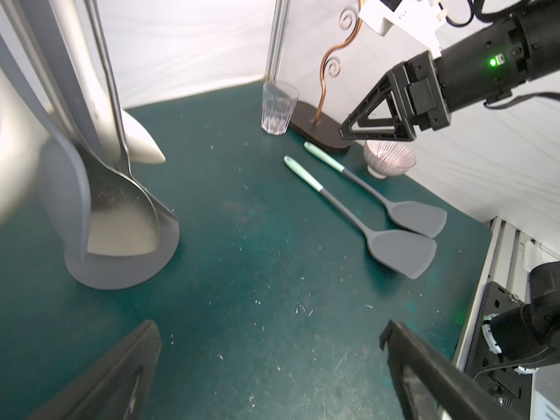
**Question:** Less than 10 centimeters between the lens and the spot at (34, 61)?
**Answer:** no

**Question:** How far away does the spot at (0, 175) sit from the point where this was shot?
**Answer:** ~18.0 centimeters

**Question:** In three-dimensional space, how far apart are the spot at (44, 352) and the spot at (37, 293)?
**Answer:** ~6.6 centimeters

